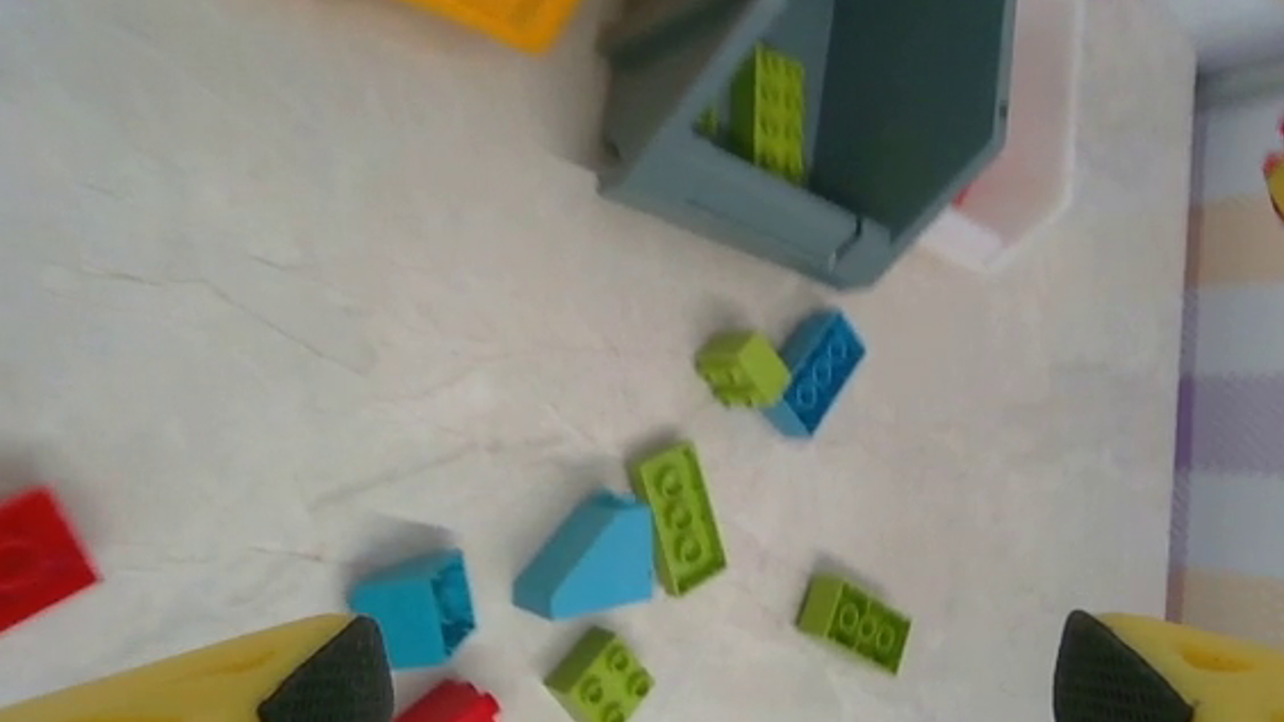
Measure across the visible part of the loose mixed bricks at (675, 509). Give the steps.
Real size: about 6.6 cm
Opposite edges: (657, 449), (699, 584)
Size in the image = sqrt((699 - 657)^2 + (584 - 449)^2) = 141 px
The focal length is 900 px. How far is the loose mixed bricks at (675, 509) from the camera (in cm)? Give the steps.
Distance from the camera = focal length * real size / size in the image = 900 * 6.6 / 141 = 42.1 cm
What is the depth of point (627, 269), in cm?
40.7
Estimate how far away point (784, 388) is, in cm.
42.2
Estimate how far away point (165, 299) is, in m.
0.288
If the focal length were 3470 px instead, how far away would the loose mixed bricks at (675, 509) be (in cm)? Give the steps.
Distance from the camera = focal length * real size / size in the image = 3470 * 6.6 / 141 = 162.4 cm
